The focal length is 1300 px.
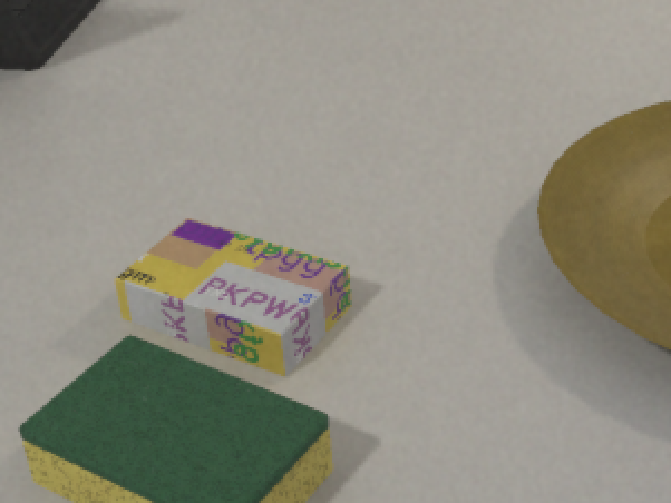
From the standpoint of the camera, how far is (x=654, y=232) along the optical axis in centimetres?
61.1

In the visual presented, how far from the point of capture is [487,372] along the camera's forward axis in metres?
0.543

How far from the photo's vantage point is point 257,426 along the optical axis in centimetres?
48.2

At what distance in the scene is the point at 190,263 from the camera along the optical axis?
580mm

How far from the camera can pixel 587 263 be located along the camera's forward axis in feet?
1.881

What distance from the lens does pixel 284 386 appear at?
54.5 cm

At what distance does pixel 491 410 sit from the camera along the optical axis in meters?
0.524

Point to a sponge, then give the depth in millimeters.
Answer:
[179,452], 473 millimeters

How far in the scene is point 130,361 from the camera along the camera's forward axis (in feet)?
1.698

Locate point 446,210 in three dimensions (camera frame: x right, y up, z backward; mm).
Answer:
(55, 21, -645)

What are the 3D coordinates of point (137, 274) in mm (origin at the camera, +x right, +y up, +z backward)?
(-88, -10, -576)
